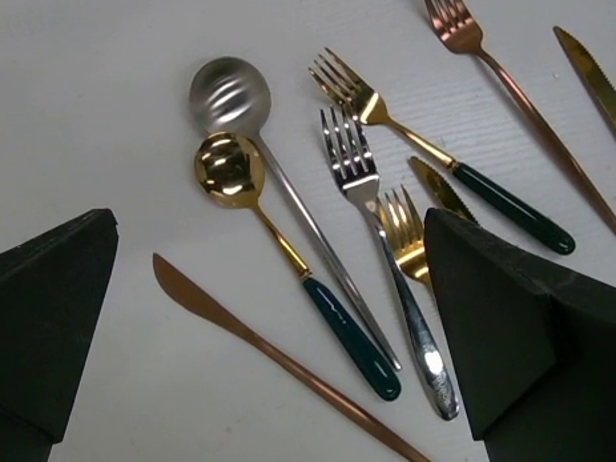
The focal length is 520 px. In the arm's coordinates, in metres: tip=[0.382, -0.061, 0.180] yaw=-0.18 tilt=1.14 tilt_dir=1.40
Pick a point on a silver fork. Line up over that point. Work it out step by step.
Silver fork: at (349, 152)
Going straight down, the gripper lands at: (277, 260)
Gap right in the image ≈ 0.044 m
Gap up in the image ≈ 0.065 m
Image right, in the arm's axes = (cos(yaw), sin(yaw)) = (cos(-0.18), sin(-0.18)) = (0.984, -0.179)
Image up, in the arm's axes = (-sin(yaw), cos(yaw)) = (0.179, 0.984)
Move = gap right × image right + gap up × image up = 0.044 × (0.984, -0.179) + 0.065 × (0.179, 0.984) = (0.055, 0.056) m
Target = tip + move = (0.382, -0.061) + (0.055, 0.056) = (0.437, -0.005) m
Distance to move = √(0.055² + 0.056²) = 0.078 m
Lined up before moving (within 0.02 m)? 0.078 ≥ 0.02, so no
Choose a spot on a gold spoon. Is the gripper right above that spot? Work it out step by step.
Gold spoon: at (226, 163)
Going straight down, the gripper lands at: (277, 260)
Gap right in the image ≈ -0.029 m
Gap up in the image ≈ 0.054 m
Image right, in the arm's axes = (cos(yaw), sin(yaw)) = (cos(-0.18), sin(-0.18)) = (0.984, -0.179)
Image up, in the arm's axes = (-sin(yaw), cos(yaw)) = (0.179, 0.984)
Move = gap right × image right + gap up × image up = -0.029 × (0.984, -0.179) + 0.054 × (0.179, 0.984) = (-0.019, 0.058) m
Target = tip + move = (0.382, -0.061) + (-0.019, 0.058) = (0.363, -0.003) m
Distance to move = √((-0.019)² + 0.058²) = 0.061 m
Lined up (within 0.02 m)? 0.061 ≥ 0.02, so no
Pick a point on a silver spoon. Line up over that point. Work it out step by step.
Silver spoon: at (230, 92)
Going straight down, the gripper lands at: (277, 260)
Gap right in the image ≈ -0.027 m
Gap up in the image ≈ 0.097 m
Image right, in the arm's axes = (cos(yaw), sin(yaw)) = (cos(-0.18), sin(-0.18)) = (0.984, -0.179)
Image up, in the arm's axes = (-sin(yaw), cos(yaw)) = (0.179, 0.984)
Move = gap right × image right + gap up × image up = -0.027 × (0.984, -0.179) + 0.097 × (0.179, 0.984) = (-0.009, 0.100) m
Target = tip + move = (0.382, -0.061) + (-0.009, 0.100) = (0.373, 0.039) m
Distance to move = √((-0.009)² + 0.100²) = 0.100 m
Lined up before moving (within 0.02 m)? 0.100 ≥ 0.02, so no
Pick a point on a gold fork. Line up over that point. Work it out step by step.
Gold fork: at (333, 75)
Going straight down, the gripper lands at: (277, 260)
Gap right in the image ≈ 0.036 m
Gap up in the image ≈ 0.116 m
Image right, in the arm's axes = (cos(yaw), sin(yaw)) = (cos(-0.18), sin(-0.18)) = (0.984, -0.179)
Image up, in the arm's axes = (-sin(yaw), cos(yaw)) = (0.179, 0.984)
Move = gap right × image right + gap up × image up = 0.036 × (0.984, -0.179) + 0.116 × (0.179, 0.984) = (0.056, 0.108) m
Target = tip + move = (0.382, -0.061) + (0.056, 0.108) = (0.438, 0.047) m
Distance to move = √(0.056² + 0.108²) = 0.122 m
Lined up before moving (within 0.02 m)? 0.122 ≥ 0.02, so no
